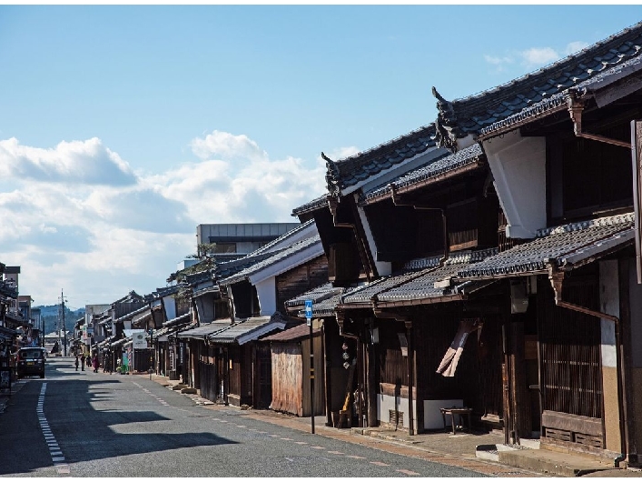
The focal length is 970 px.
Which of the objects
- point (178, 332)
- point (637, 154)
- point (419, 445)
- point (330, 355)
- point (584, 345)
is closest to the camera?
point (637, 154)

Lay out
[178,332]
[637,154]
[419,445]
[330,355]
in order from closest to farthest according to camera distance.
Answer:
1. [637,154]
2. [419,445]
3. [330,355]
4. [178,332]

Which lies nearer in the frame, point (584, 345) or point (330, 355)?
point (584, 345)

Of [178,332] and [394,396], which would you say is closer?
[394,396]

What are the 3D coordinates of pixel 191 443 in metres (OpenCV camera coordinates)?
(-3.16, 4.92, 23.73)

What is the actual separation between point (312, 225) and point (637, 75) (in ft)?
110

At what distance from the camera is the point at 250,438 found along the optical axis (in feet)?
83.4

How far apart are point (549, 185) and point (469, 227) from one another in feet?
14.5

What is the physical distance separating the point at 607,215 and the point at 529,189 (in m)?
2.65

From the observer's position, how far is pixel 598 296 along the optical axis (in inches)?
667

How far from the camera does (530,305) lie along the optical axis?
20380 mm

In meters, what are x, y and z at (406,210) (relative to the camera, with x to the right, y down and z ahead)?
(2.51, -0.89, 28.58)

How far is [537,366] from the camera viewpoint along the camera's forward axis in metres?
20.5

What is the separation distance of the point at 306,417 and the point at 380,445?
11.3 m

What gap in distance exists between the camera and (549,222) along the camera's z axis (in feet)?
65.0

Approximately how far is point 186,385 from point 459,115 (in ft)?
148

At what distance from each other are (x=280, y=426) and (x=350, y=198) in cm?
758

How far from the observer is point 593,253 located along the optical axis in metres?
15.3

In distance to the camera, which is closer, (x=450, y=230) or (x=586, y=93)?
(x=586, y=93)

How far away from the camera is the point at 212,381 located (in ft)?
168

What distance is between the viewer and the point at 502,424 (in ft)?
75.4

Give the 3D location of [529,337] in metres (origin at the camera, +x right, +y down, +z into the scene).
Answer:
(4.43, 2.05, 20.58)

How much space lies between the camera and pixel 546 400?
62.3 ft
